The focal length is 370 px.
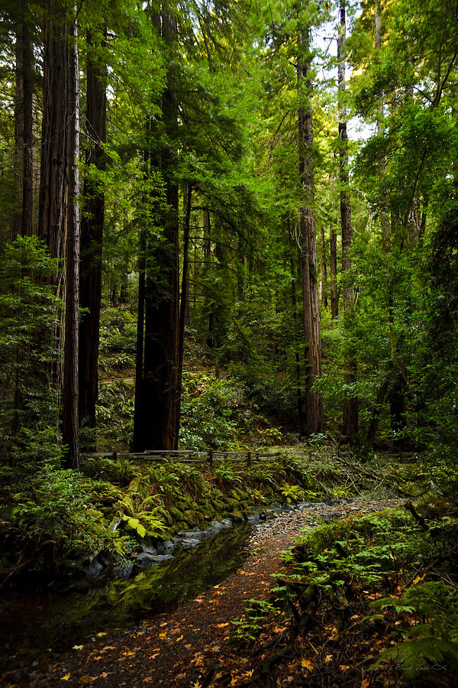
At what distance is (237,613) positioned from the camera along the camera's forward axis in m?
4.11

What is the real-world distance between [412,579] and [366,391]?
7.74 meters

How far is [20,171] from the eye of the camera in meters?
12.6

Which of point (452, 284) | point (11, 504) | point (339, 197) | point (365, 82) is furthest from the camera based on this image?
point (339, 197)

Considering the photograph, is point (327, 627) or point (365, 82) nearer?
point (327, 627)

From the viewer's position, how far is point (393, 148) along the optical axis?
837cm

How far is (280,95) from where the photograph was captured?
44.3 ft

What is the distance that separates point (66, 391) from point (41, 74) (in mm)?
10251

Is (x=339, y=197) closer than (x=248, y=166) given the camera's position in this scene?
No

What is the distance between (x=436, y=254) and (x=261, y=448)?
1016 centimetres

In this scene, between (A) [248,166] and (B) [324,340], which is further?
(B) [324,340]

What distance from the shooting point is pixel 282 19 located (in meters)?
10.2

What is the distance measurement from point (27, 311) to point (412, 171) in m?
7.60

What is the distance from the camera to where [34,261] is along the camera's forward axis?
632 centimetres

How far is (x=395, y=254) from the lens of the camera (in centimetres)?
996

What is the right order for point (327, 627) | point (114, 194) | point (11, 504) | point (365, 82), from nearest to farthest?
point (327, 627) → point (11, 504) → point (114, 194) → point (365, 82)

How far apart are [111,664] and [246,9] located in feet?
43.1

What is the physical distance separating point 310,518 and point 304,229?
10.6 meters

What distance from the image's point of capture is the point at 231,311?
433 inches

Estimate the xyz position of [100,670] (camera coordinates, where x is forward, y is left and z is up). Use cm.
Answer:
(348, 121, -308)

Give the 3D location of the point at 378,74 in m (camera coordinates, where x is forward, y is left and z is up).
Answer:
(8.28, -3.37, 6.04)

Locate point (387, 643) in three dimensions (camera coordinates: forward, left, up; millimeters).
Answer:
(2584, -1109, -2093)

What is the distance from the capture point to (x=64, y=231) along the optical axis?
7.26 m
